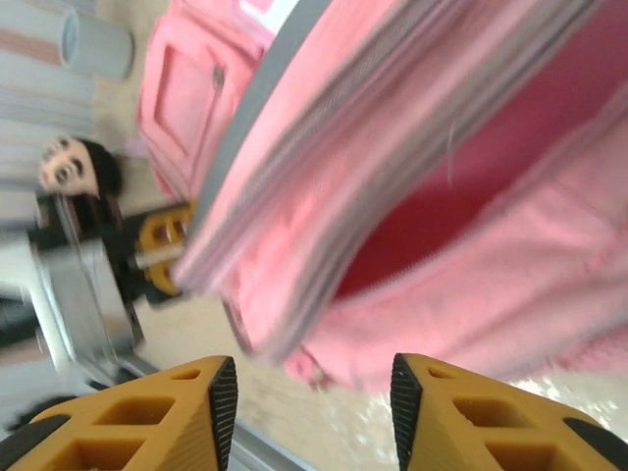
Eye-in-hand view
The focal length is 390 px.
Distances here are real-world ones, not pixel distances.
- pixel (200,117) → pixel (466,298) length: 24.0cm
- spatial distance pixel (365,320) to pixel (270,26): 18.8cm
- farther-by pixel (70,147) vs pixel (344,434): 22.2cm
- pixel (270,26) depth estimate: 24.1cm
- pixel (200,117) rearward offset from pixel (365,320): 12.6cm
